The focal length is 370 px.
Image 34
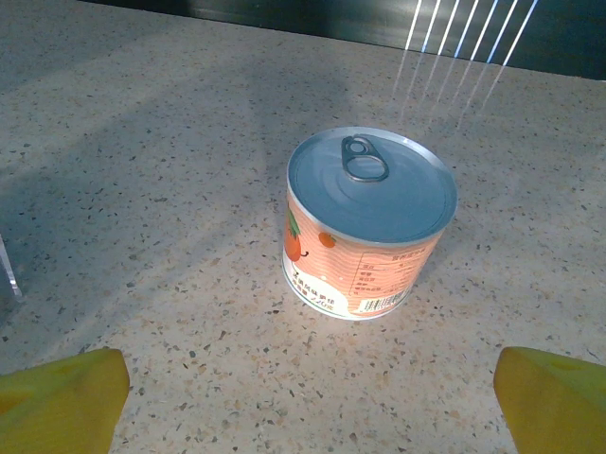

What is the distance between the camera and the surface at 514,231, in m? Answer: 0.238
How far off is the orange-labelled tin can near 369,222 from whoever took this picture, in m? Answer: 0.147
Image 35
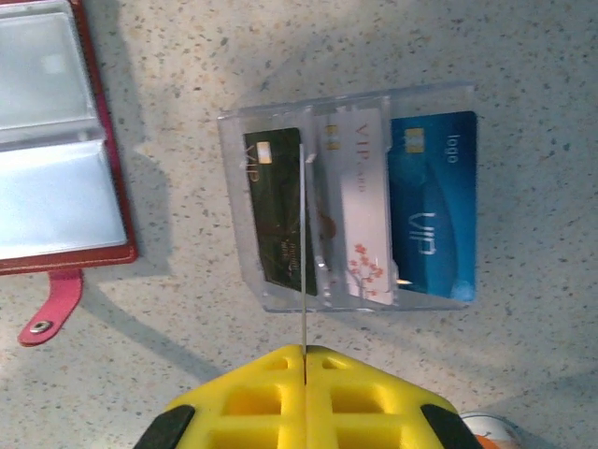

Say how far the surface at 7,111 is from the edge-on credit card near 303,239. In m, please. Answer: 0.178
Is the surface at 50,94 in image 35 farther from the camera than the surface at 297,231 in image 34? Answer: Yes
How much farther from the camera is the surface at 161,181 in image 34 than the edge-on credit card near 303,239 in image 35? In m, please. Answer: 0.059
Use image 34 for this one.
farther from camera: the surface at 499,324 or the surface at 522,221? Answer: surface at 522,221
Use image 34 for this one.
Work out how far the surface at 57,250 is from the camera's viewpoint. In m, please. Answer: 0.194
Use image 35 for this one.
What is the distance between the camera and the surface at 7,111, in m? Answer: 0.199
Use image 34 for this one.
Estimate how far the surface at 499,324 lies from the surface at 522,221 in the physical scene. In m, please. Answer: 0.088
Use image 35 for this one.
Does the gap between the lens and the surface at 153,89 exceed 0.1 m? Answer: Yes
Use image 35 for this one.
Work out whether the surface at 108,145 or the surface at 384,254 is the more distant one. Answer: surface at 108,145
